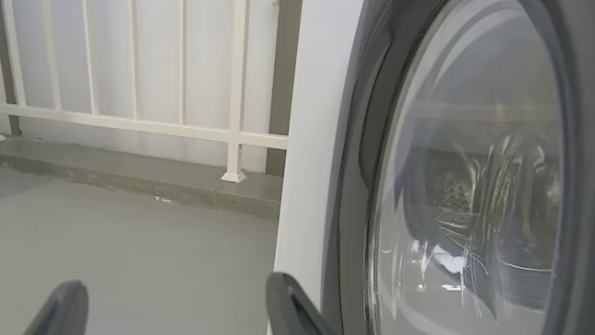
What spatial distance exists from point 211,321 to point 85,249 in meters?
0.367

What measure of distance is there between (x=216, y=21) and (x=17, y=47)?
680 millimetres

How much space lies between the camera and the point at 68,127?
1.445 meters

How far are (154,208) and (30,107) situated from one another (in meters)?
0.630

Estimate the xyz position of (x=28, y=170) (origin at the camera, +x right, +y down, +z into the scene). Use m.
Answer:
(-0.873, 0.003, 1.322)

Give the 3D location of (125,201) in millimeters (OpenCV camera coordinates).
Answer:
(-486, 94, 1214)

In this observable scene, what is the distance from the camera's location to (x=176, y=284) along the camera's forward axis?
0.863 m

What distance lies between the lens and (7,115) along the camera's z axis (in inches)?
56.43

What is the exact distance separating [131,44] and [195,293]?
2.507 feet

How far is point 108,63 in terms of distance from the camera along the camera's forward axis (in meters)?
1.288

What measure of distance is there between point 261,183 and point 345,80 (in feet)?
2.763

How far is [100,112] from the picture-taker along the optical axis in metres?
1.345

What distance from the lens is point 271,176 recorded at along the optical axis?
1.353m

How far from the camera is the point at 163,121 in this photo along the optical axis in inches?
51.82

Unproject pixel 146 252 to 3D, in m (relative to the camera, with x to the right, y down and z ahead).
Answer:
(-0.337, 0.193, 0.965)

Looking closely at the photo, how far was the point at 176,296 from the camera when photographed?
2.713 feet

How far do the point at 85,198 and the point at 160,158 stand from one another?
304mm

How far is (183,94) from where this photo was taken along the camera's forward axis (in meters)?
1.255
